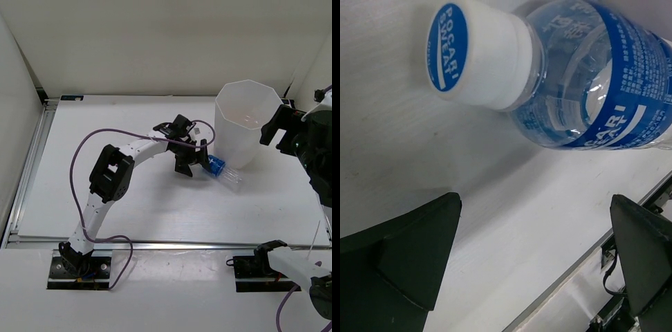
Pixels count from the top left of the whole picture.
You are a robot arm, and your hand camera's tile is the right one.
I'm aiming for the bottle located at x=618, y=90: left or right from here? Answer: right
